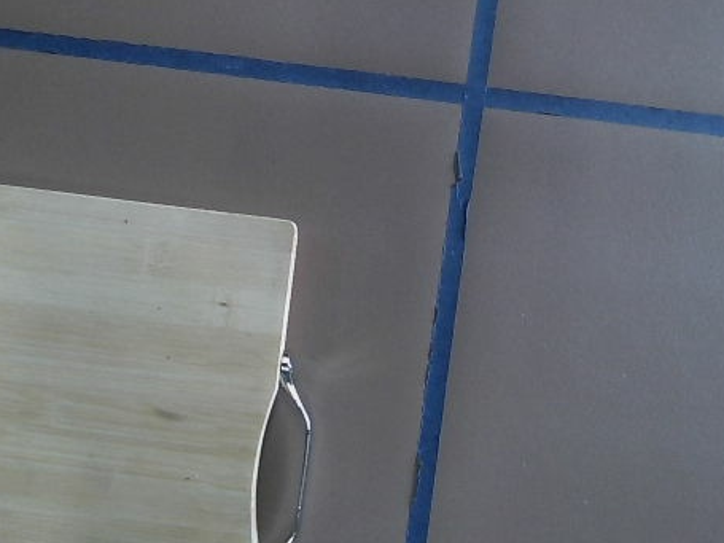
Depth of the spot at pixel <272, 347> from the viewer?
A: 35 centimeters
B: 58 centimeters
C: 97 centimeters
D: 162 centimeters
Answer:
A
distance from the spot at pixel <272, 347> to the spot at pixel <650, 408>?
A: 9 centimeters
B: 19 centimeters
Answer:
B
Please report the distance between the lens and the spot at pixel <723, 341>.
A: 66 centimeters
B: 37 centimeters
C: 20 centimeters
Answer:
B
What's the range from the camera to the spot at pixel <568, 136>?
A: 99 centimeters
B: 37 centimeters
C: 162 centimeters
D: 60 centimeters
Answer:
B
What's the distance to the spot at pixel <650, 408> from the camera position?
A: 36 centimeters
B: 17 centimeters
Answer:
A
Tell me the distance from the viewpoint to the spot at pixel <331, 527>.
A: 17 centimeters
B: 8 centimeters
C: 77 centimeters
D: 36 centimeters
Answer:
D
